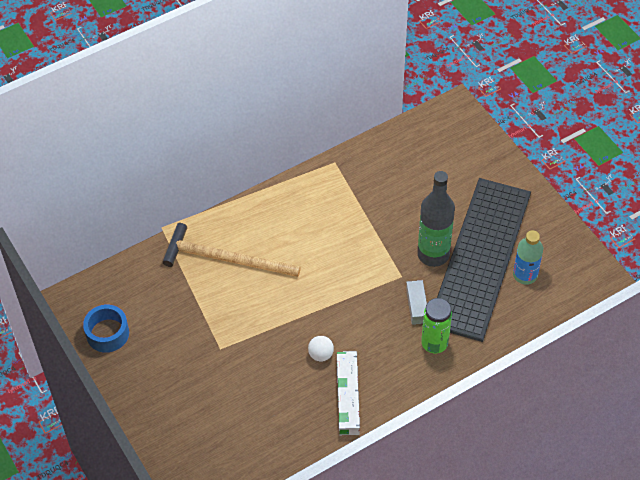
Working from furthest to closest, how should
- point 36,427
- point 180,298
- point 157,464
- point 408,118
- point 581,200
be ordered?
point 581,200
point 36,427
point 408,118
point 180,298
point 157,464

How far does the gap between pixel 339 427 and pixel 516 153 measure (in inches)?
34.64

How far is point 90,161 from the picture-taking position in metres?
3.515

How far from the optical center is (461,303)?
10.707ft

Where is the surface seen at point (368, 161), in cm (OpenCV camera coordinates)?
(11.9, -19.2, 351.5)

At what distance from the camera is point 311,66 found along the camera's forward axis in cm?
372.2

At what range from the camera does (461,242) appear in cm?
336.1

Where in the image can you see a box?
(348, 393)

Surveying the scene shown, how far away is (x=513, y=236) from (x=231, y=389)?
760 mm

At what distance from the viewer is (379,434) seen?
2.452 meters

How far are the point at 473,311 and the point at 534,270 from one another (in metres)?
0.169

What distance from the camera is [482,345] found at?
3221 mm

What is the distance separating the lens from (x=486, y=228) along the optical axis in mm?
3382

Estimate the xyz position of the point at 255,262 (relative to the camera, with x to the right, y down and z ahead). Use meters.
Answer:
(-0.149, 0.052, 3.324)

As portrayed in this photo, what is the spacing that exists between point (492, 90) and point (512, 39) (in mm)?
235

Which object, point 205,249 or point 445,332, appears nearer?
point 445,332

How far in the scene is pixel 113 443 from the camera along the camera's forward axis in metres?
2.876

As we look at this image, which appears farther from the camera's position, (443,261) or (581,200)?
(581,200)
